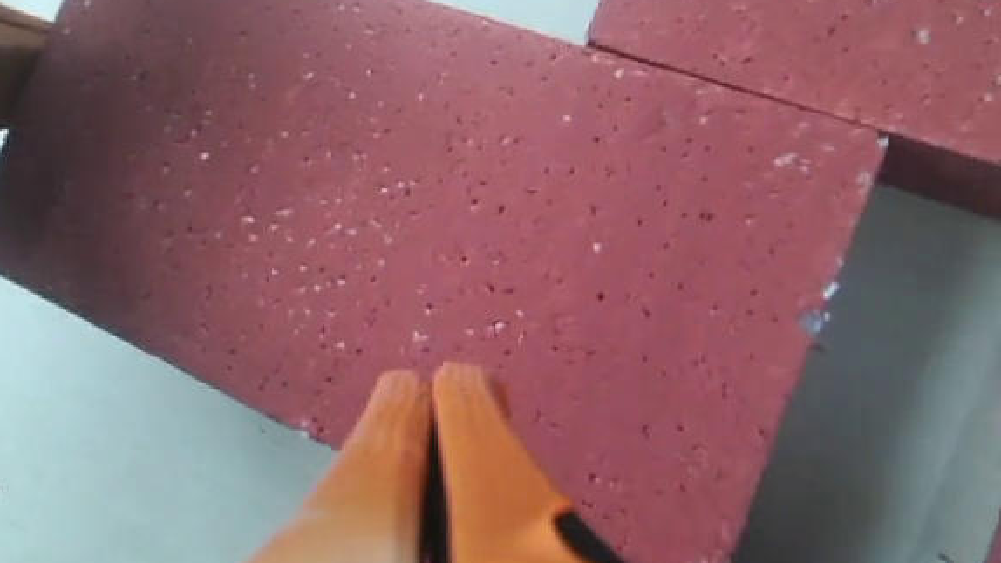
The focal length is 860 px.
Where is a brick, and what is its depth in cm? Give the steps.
Location: (306, 180)
Opposite edges: (331, 442), (490, 23)
Span in the image = sqrt((490 - 331)^2 + (442 - 23)^2) = 448 px
Real span ≈ 11.1 cm
Depth = focal length * real span / span in the image = 860 * 11.1 / 448 = 21.3 cm
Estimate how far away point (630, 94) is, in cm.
20.3
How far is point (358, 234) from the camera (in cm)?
21.7
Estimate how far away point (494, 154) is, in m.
0.210
